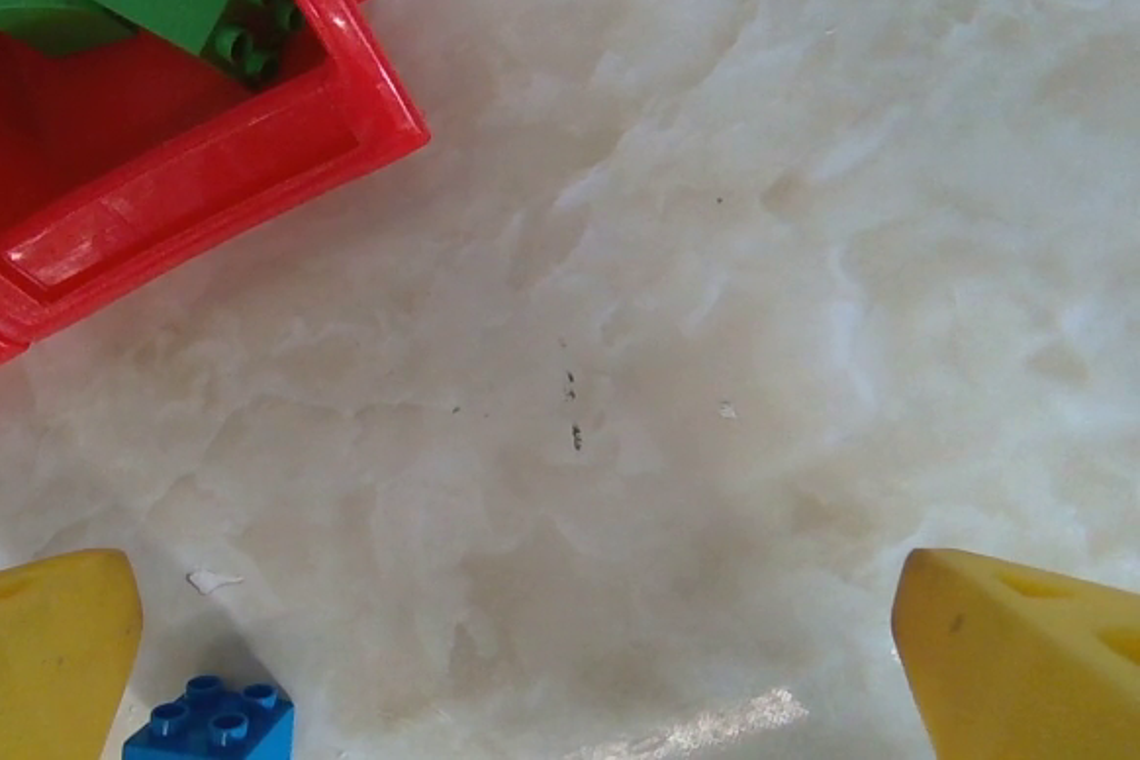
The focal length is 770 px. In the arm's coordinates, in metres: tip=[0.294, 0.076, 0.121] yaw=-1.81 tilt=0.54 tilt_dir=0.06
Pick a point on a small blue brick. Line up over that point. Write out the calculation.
Small blue brick: pixel (210, 721)
Where the gripper would land: (589, 456)
Error right in the image ~ -0.094 m
Error up in the image ~ -0.064 m
Image right, in the arm's axes = (cos(yaw), sin(yaw)) = (cos(-1.81), sin(-1.81)) = (-0.237, -0.972)
Image up, in the arm's axes = (-sin(yaw), cos(yaw)) = (0.972, -0.237)
Move = error right * image right + error up * image up = -0.094 * (-0.237, -0.972) + (-0.064) * (0.972, -0.237) = (-0.040, 0.107) m
Target = tip + move = (0.294, 0.076) + (-0.040, 0.107) = (0.254, 0.183) m
Length of the move = sqrt((-0.040)**2 + 0.107**2) = 0.114 m
Lined up to begin with (within 0.02 m)? 0.114 >= 0.02, so no
